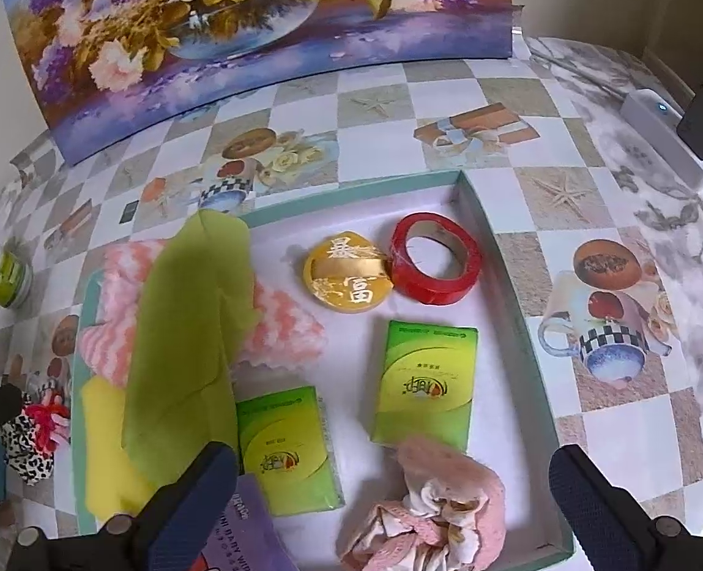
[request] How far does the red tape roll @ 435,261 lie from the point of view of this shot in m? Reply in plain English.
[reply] I'd say 0.230 m.
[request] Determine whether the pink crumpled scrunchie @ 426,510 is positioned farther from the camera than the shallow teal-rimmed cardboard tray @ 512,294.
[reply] no
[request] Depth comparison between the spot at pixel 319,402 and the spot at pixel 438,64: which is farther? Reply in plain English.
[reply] The more distant is the spot at pixel 438,64.
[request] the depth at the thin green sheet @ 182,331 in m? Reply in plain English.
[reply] It's about 0.173 m away.
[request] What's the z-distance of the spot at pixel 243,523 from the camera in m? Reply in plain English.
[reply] Looks like 0.149 m.
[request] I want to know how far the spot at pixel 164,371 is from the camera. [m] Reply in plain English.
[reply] 0.169 m from the camera.
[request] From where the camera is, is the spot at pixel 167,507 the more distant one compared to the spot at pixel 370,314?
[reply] no
